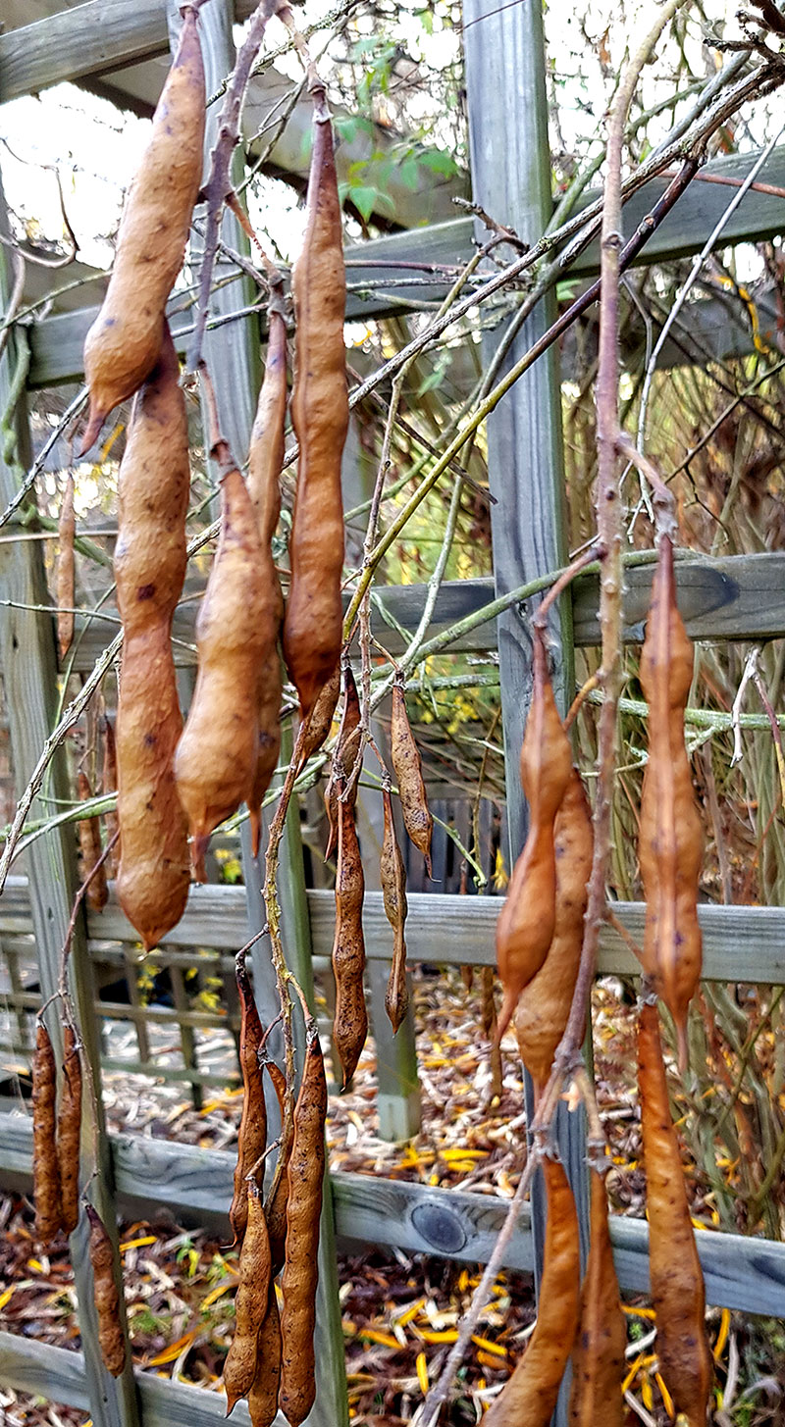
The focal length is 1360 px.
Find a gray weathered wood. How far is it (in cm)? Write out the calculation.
Location: (524, 430)
Edge pixels: (495, 0), (564, 1418)
Size in pixels = √((564 − 495)² + (1418 − 0)²) = 1420 px
True size ≈ 90.4 cm
Depth = focal length × true size / size in pixels = 1360 × 90.4 / 1420 = 86.6 cm
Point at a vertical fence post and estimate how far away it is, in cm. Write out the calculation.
Location: (298, 940)
Edge pixels: (209, 10), (329, 1418)
Size in pixels = √((329 − 209)² + (1418 − 10)²) = 1413 px
True size ≈ 102.2 cm
Depth = focal length × true size / size in pixels = 1360 × 102.2 / 1413 = 98.4 cm
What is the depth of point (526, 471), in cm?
87.5
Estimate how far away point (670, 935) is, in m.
0.41
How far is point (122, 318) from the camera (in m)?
0.41
